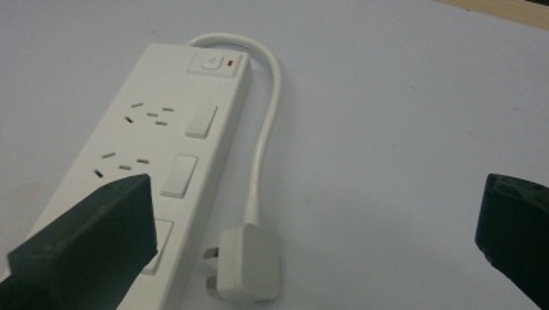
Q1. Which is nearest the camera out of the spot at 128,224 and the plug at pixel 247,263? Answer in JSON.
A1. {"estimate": "spot at 128,224"}

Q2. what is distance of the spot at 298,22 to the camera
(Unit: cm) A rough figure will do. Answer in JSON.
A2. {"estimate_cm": 33}

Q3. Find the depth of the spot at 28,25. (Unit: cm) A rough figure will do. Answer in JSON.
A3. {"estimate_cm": 34}

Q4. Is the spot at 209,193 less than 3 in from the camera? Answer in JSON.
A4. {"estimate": false}

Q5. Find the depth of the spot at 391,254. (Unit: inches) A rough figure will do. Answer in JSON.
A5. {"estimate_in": 8}

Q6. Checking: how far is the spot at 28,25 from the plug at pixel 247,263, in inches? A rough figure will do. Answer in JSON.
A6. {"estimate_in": 14}

